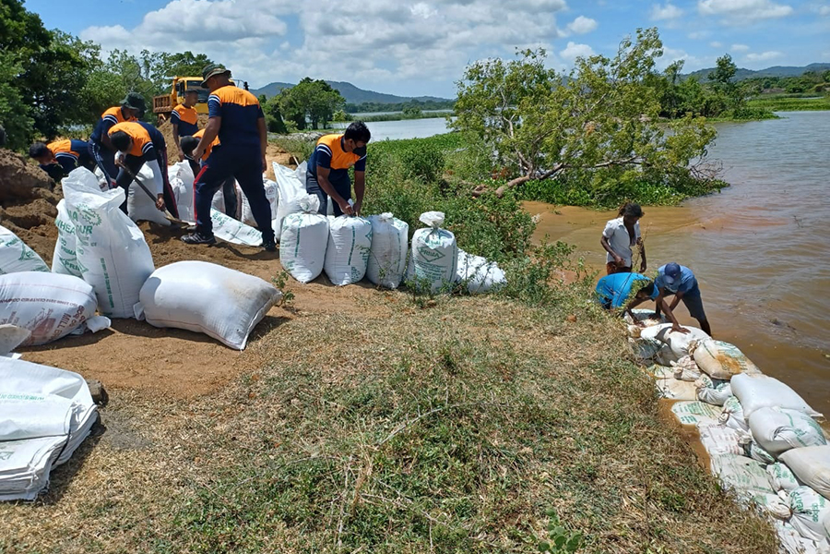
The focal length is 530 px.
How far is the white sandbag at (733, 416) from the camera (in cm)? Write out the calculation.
Endpoints: (731, 396), (744, 432)
Physical span ≈ 21.7 cm
Span in the image = √((744 − 731)² + (432 − 396)²) = 38 px
Distance from the camera = focal length × physical span ÷ span in the image = 530 × 21.7 ÷ 38 = 302.7 cm
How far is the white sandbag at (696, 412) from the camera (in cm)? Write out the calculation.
Endpoints: (671, 412), (721, 412)
Physical span ≈ 30.2 cm
Span in the image = 721 − 671 = 50 px
Distance from the camera = focal length × physical span ÷ span in the image = 530 × 30.2 ÷ 50 = 320.1 cm
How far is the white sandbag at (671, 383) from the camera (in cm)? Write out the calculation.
Endpoints: (648, 371), (694, 382)
Physical span ≈ 31.4 cm
Span in the image = √((694 − 648)² + (382 − 371)²) = 47 px
Distance from the camera = focal length × physical span ÷ span in the image = 530 × 31.4 ÷ 47 = 354.1 cm
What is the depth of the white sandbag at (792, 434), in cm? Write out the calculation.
Endpoints: (751, 432), (823, 433)
Physical span ≈ 35.4 cm
Span in the image = √((823 − 751)² + (433 − 432)²) = 72 px
Distance from the camera = focal length × physical span ÷ span in the image = 530 × 35.4 ÷ 72 = 260.6 cm
